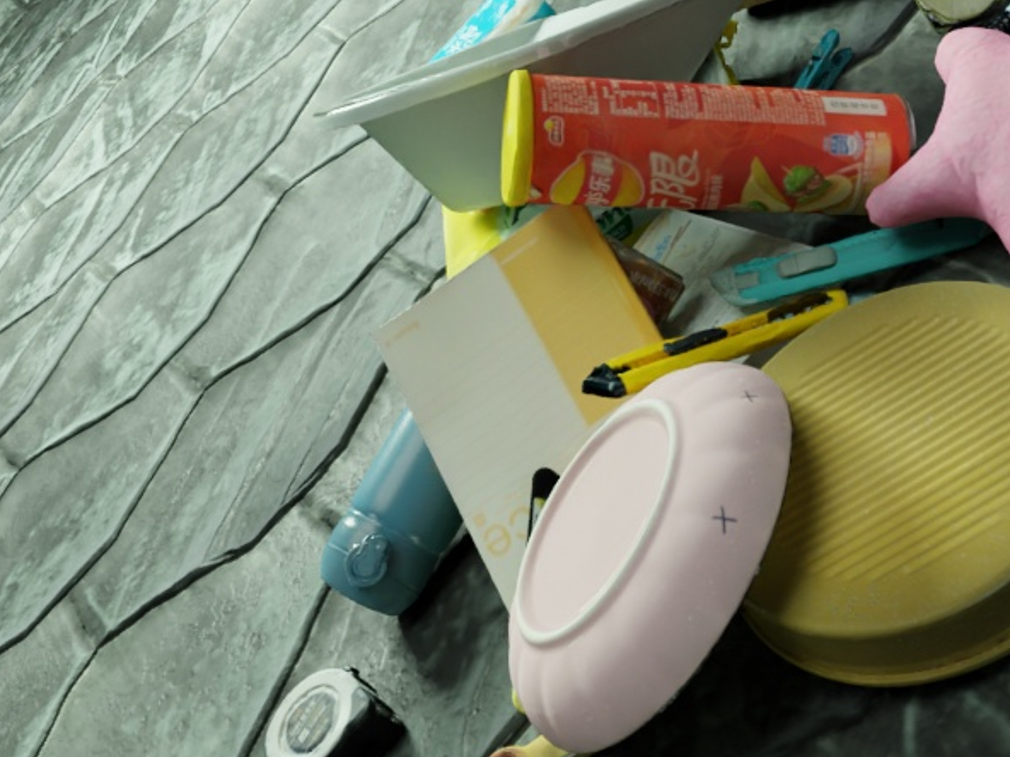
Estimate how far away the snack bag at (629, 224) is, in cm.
102.7
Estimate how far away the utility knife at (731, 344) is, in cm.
80.5
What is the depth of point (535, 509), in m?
0.79
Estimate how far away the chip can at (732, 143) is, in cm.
83.9
